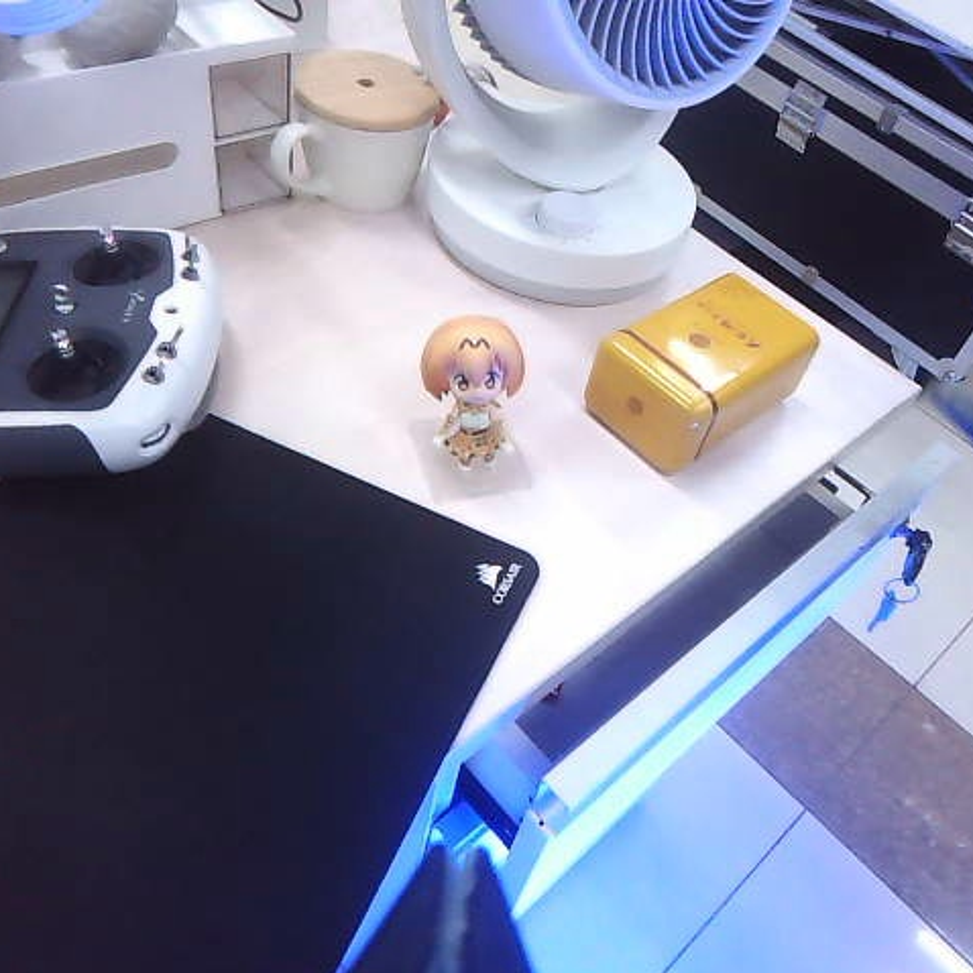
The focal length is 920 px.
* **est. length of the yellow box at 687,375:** 14.3 centimeters
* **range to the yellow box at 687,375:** 55.0 centimeters
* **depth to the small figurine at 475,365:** 48.0 centimeters
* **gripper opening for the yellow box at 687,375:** 8.9 centimeters
